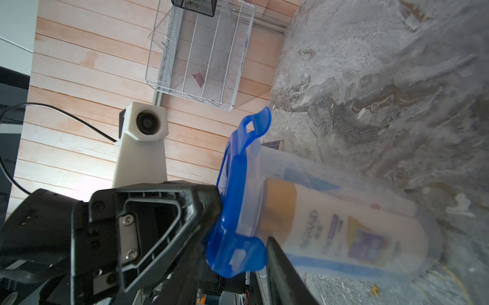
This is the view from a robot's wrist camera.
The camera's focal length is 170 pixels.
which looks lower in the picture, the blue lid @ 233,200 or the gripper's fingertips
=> The gripper's fingertips.
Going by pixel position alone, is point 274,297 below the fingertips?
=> Yes.
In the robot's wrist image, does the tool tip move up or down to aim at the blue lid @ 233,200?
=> Up.
